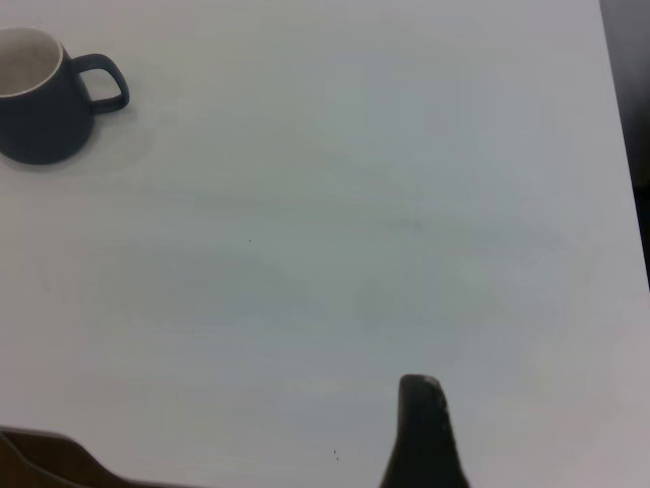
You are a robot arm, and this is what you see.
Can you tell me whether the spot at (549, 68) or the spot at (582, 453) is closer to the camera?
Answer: The spot at (582, 453)
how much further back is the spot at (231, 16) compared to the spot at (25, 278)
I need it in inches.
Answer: Roughly 5.8 inches
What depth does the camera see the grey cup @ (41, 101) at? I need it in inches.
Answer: Roughly 19.3 inches
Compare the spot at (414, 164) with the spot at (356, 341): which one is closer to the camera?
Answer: The spot at (356, 341)
